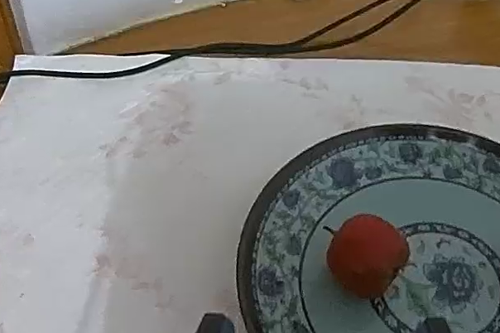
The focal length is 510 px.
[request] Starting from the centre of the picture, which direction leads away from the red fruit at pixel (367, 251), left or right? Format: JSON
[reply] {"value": "left"}
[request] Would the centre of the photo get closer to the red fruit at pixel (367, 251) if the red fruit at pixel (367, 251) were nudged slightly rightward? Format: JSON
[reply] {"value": "no"}
